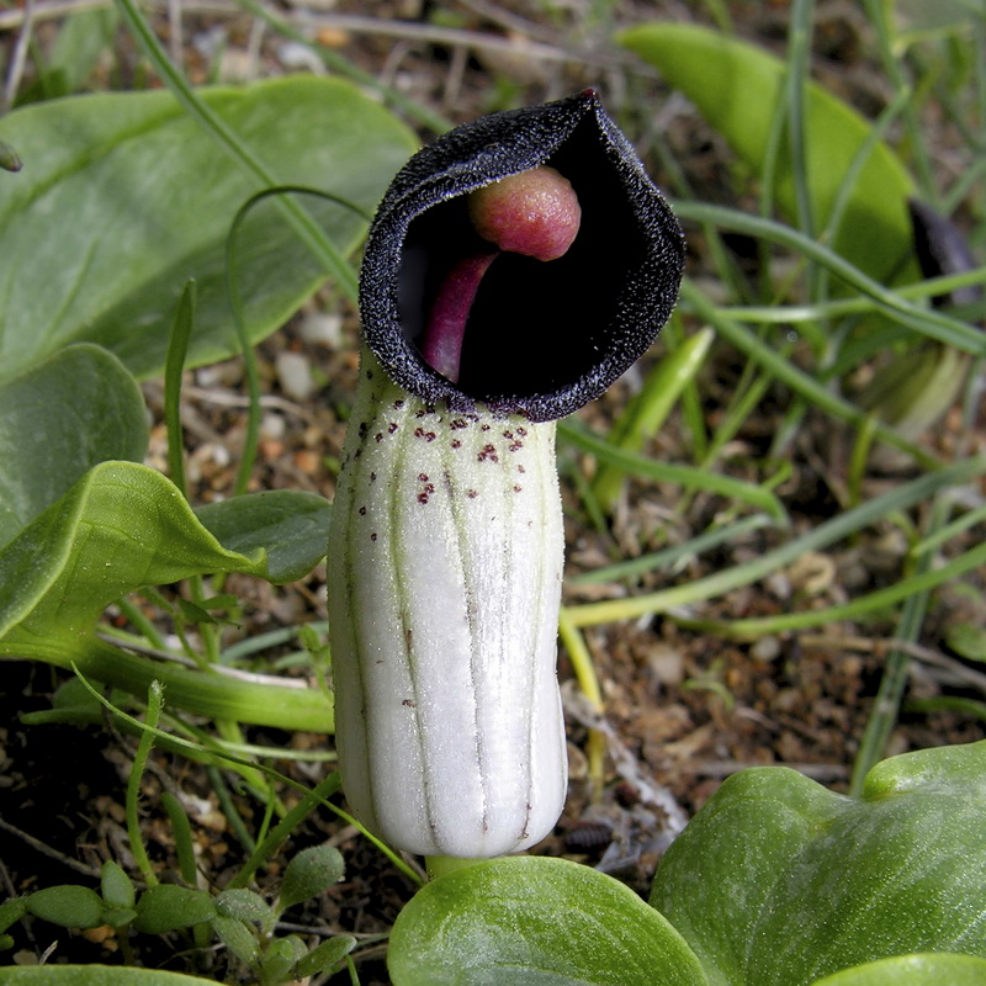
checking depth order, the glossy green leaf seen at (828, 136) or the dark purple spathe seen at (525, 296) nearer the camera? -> dark purple spathe
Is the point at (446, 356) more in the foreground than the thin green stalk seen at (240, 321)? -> yes
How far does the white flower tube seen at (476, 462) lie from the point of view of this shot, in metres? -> 0.141
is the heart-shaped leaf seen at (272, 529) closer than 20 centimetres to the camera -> yes
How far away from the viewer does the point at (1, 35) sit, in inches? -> 9.2
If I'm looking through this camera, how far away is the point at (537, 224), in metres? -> 0.137
